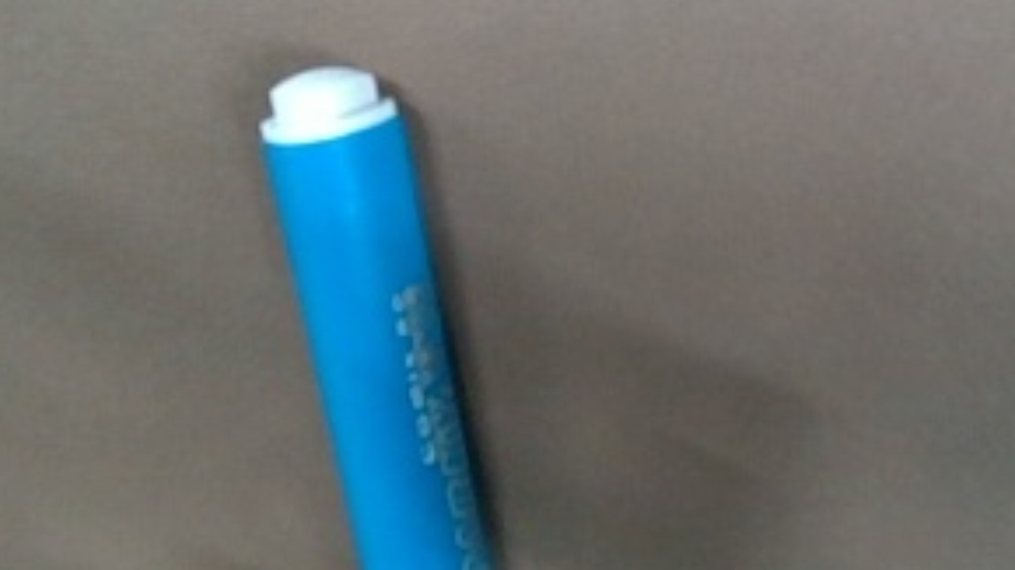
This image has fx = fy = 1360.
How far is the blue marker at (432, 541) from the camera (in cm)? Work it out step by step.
Actual size ≈ 1.4 cm
Opposite edges: (362, 557), (482, 531)
Size in pixels = √((482 - 362)² + (557 - 531)²) = 123 px
Distance = focal length · actual size / size in pixels = 1360 · 1.4 / 123 = 15.5 cm
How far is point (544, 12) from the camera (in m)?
0.15
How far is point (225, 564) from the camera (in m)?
0.17
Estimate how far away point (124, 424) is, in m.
0.17
